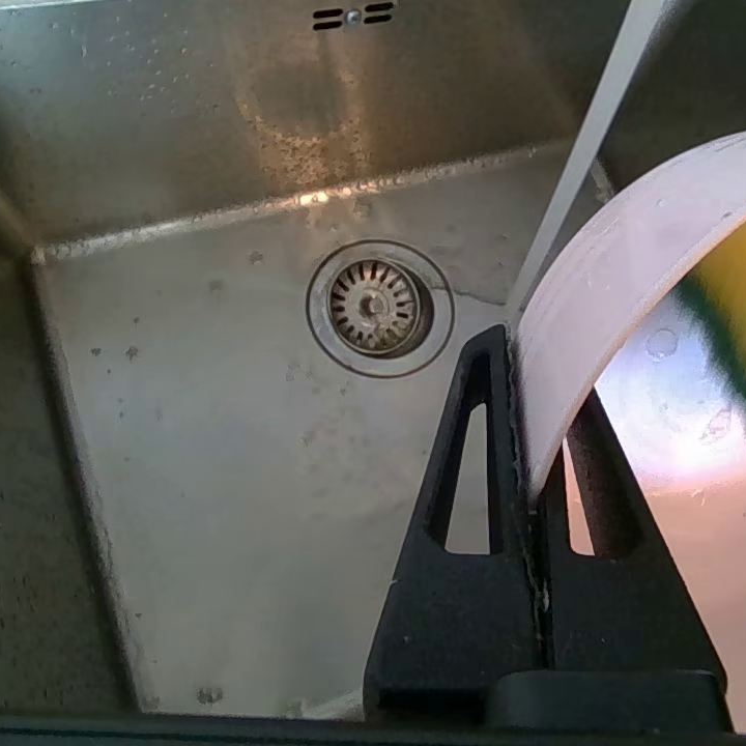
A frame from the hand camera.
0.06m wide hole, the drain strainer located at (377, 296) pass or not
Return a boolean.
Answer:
false
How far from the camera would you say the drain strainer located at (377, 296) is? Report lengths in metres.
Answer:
around 0.537m
